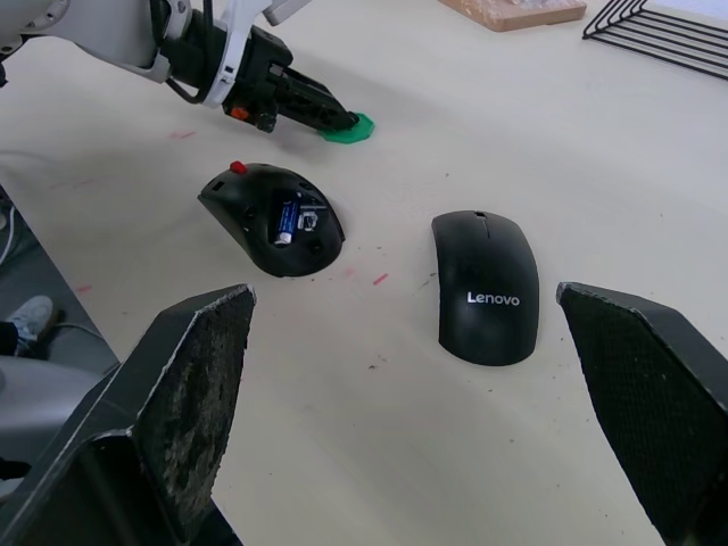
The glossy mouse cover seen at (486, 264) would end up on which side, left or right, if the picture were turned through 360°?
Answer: Right.
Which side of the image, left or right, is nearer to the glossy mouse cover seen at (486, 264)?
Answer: Right.
